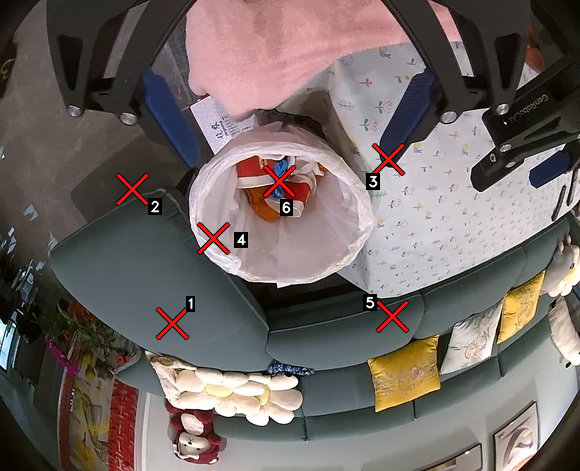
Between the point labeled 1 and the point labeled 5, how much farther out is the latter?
15.7cm

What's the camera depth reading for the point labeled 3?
9.4cm

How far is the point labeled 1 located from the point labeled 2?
55.7cm

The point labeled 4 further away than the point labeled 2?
no

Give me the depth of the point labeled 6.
41.1cm

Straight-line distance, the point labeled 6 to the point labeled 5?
72.9cm

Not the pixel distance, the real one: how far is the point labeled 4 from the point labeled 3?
29.2cm

